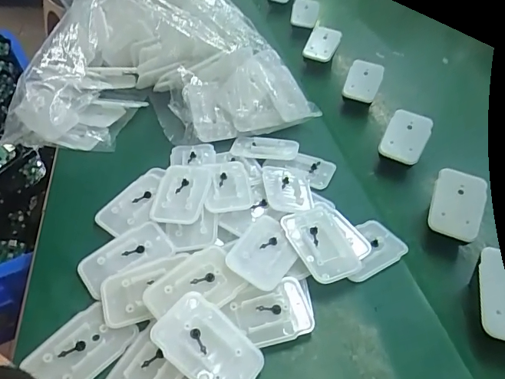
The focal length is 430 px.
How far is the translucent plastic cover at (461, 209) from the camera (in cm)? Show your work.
Edges: (466, 173), (449, 237)
Real size ~ 5.8 cm
Size in the image = sqrt((466 - 449)**2 + (237 - 173)**2) = 66 px
Depth = focal length * real size / size in the image = 430 * 5.8 / 66 = 37.8 cm
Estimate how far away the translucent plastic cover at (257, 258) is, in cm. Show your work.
Edges: (279, 222), (238, 275)
Real size ~ 5.1 cm
Size in the image = sqrt((279 - 238)**2 + (275 - 222)**2) = 67 px
Depth = focal length * real size / size in the image = 430 * 5.1 / 67 = 32.7 cm
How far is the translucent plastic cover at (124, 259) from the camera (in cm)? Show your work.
Edges: (83, 283), (165, 233)
Real size ~ 7.4 cm
Size in the image = sqrt((165 - 83)**2 + (283 - 233)**2) = 96 px
Depth = focal length * real size / size in the image = 430 * 7.4 / 96 = 33.1 cm
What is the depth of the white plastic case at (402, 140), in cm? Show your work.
Edges: (416, 114), (395, 160)
Real size ~ 5.3 cm
Size in the image = sqrt((416 - 395)**2 + (160 - 114)**2) = 51 px
Depth = focal length * real size / size in the image = 430 * 5.3 / 51 = 44.7 cm
